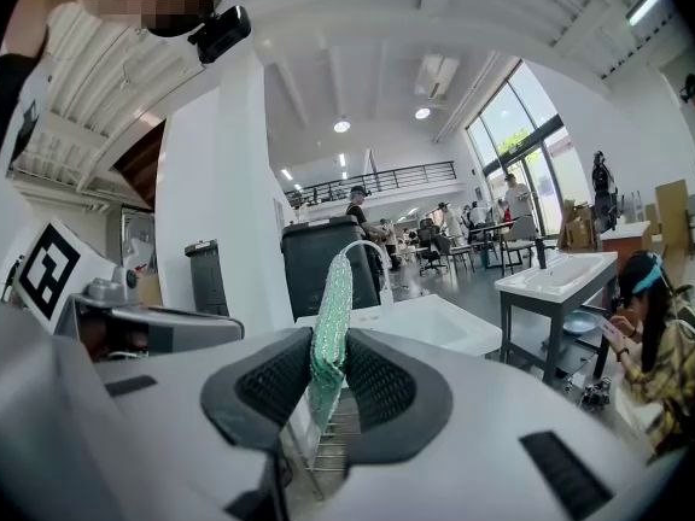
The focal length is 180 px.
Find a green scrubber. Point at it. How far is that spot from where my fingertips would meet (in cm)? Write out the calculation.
Where the fingertips would meet: at (319, 327), depth ~ 10.7 cm
Green scrubber: at (333, 309), depth ~ 10.8 cm
Ahead = object depth - fingertip depth = 10.8 - 10.7 = 0.1 cm
Right of the fingertips ~ 0.9 cm
Down from the fingertips ~ -1.2 cm
Straight-line distance = sqrt(ahead**2 + right**2 + down**2) = sqrt(0.1**2 + 0.9**2 + (-1.2)**2) = 1.5 cm
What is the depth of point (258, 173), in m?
0.841
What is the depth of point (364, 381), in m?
0.077
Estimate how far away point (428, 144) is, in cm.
568.9
